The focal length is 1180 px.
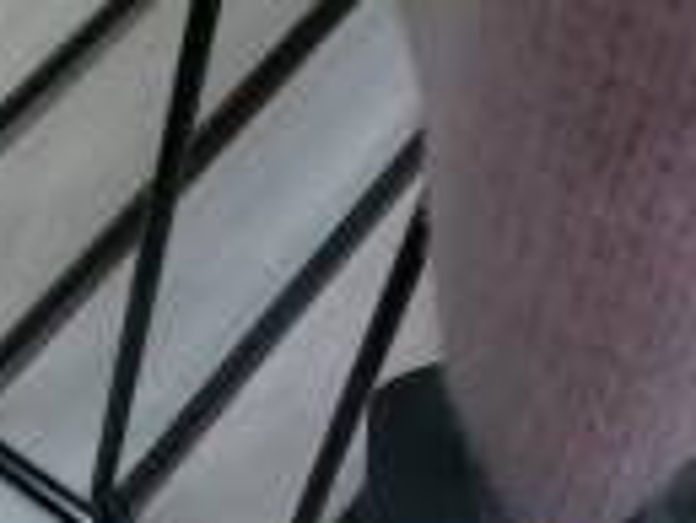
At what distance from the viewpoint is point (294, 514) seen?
17.6cm

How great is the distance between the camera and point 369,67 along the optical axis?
22.7cm

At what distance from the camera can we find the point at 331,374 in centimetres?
19.7

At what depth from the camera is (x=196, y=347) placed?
0.199 meters

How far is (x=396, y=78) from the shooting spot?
0.226 m

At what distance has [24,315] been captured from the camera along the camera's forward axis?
0.199 meters

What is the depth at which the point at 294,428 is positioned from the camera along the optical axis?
0.631 feet

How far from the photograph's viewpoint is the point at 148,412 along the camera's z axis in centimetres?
19.4
